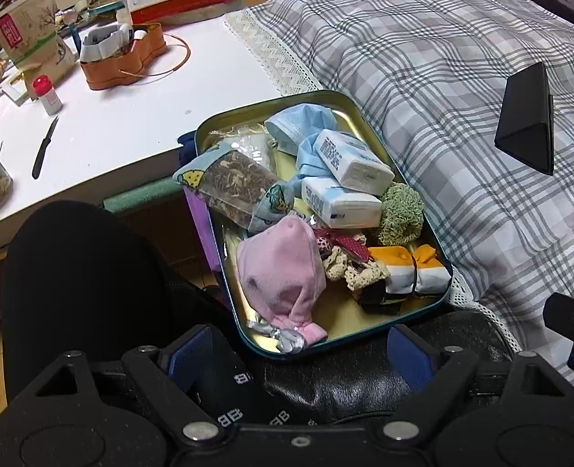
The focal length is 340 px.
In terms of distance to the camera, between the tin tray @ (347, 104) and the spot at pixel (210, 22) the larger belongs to the spot at pixel (210, 22).
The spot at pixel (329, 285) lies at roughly 30.9 cm from the camera.
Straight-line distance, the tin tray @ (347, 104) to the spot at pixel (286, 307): 28.0 cm.
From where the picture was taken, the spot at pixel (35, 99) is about 55.8 cm away.
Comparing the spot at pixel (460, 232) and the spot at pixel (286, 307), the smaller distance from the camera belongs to the spot at pixel (286, 307).
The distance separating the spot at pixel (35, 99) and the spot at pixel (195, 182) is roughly 59.8 cm.
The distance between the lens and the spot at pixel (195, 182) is 30.3 cm.
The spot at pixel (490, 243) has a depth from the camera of 26.7 cm.
